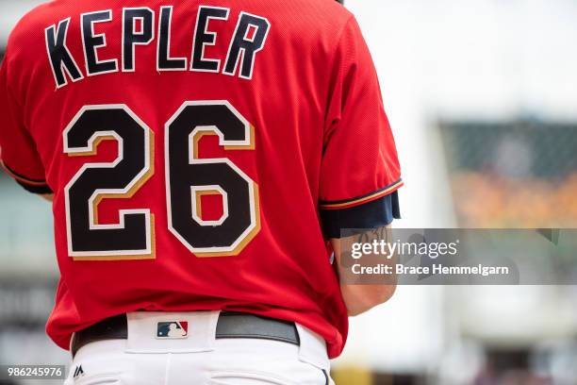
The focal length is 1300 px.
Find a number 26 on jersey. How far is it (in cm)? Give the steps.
Location: (176, 175)
Edges: (65, 188), (250, 178)
Span in pixels = √((250 - 65)² + (188 - 178)²) = 185 px
Physical span ≈ 25.5 cm
Distance = focal length · physical span / span in pixels = 1300 · 25.5 / 185 = 179.2 cm
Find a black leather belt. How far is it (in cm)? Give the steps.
Location: (222, 330)
Edges: (74, 334), (295, 326)
Span in pixels = √((295 - 74)² + (334 - 326)²) = 221 px
Physical span ≈ 30.4 cm
Distance = focal length · physical span / span in pixels = 1300 · 30.4 / 221 = 178.8 cm
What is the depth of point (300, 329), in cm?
181.0
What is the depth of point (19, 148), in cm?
201.3
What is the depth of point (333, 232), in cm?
187.3
